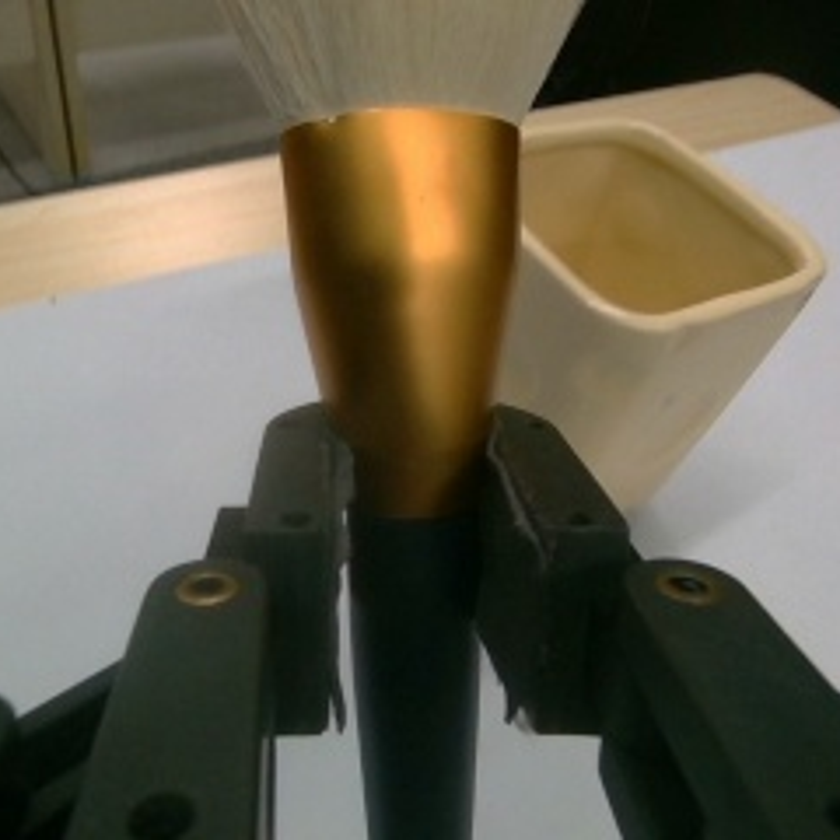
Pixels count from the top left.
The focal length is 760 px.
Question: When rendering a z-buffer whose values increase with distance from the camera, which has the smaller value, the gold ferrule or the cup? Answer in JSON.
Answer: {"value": "the gold ferrule"}

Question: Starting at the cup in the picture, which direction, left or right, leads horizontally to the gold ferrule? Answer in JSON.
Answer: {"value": "left"}

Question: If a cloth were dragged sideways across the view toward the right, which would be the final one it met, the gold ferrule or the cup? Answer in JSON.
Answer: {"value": "the cup"}

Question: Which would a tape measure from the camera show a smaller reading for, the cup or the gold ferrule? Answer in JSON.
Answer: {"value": "the gold ferrule"}

